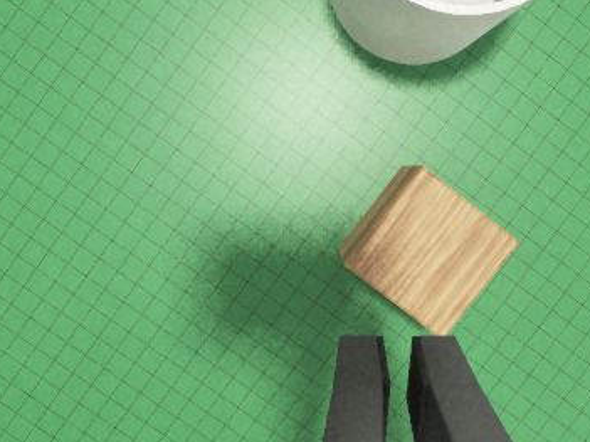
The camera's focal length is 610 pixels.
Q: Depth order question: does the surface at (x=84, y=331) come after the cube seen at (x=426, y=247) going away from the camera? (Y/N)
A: Y
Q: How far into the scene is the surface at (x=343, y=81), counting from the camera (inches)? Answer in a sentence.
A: The surface at (x=343, y=81) appears at a camera distance of 12.2 inches.
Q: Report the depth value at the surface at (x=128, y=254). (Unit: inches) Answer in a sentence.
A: Looking through the camera, the surface at (x=128, y=254) is about 12.6 inches away.
